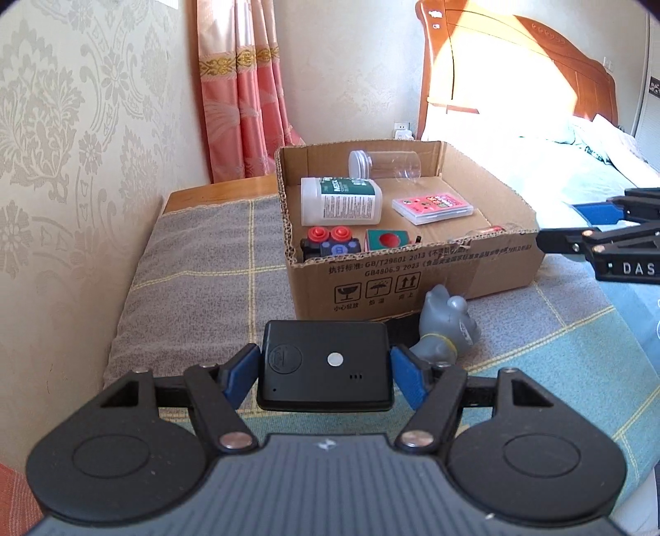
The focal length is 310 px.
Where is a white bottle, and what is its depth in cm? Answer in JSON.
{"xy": [328, 200], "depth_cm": 30.0}
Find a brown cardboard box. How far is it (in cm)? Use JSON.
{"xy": [386, 283], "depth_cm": 22.8}
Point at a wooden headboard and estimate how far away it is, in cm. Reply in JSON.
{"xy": [484, 58], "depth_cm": 104.8}
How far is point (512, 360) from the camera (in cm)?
22.6
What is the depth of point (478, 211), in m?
0.355
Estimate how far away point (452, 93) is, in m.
1.143
